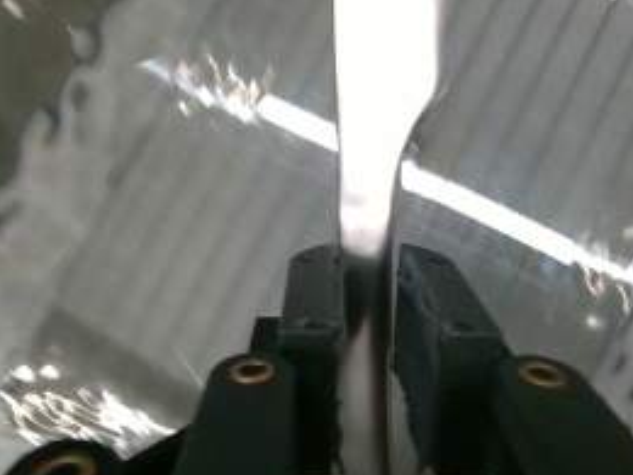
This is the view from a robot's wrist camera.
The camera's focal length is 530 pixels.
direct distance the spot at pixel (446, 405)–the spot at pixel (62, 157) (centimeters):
14.6
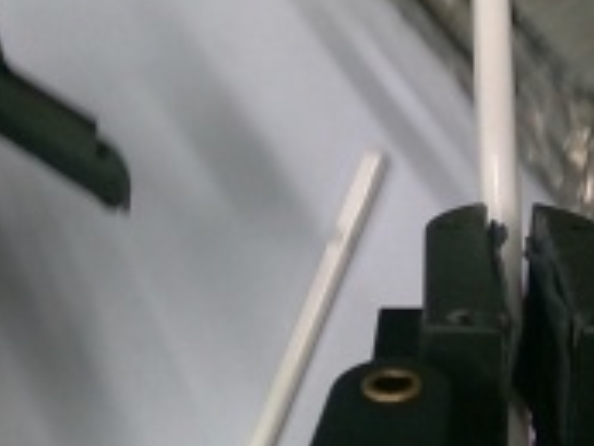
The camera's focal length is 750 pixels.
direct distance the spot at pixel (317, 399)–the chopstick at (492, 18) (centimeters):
15.2
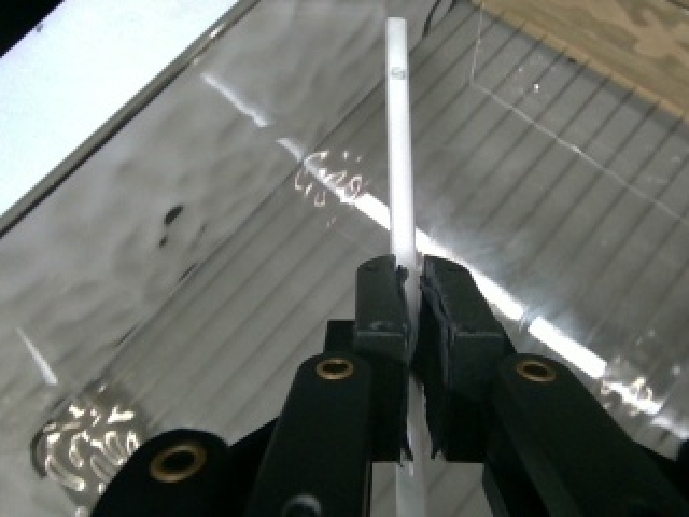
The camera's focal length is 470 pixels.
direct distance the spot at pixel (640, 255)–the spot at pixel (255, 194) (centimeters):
13.7
